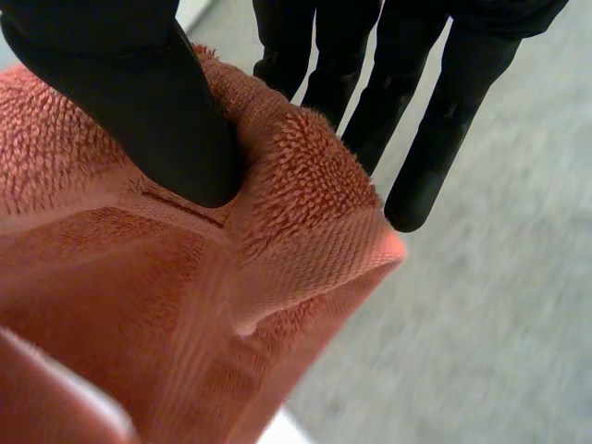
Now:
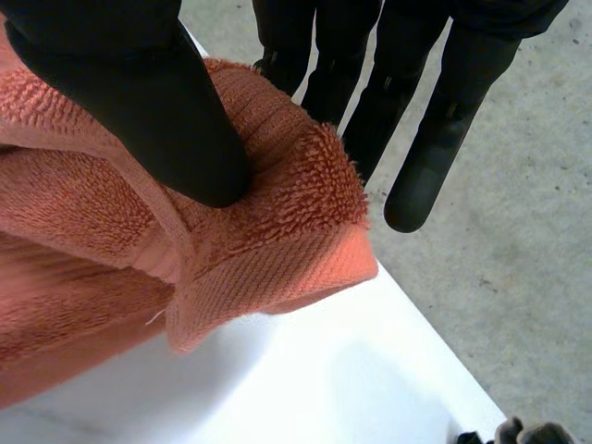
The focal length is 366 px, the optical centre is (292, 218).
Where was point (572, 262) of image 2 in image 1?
out of view
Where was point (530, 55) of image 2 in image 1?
[436, 281]
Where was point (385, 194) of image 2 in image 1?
[338, 407]
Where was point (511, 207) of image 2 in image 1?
[451, 415]
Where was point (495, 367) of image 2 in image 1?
out of view
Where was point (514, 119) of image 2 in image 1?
[436, 334]
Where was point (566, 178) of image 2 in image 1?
[490, 386]
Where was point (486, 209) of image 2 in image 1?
[430, 418]
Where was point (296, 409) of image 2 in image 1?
out of view
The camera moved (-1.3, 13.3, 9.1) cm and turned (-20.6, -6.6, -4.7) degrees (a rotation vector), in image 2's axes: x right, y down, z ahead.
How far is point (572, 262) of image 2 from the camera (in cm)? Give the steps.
Same point in image 1: out of view, so can't triangulate
Depth ~ 49.9 cm
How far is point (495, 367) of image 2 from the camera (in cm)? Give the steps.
Same point in image 1: out of view, so can't triangulate
Depth ~ 56.2 cm
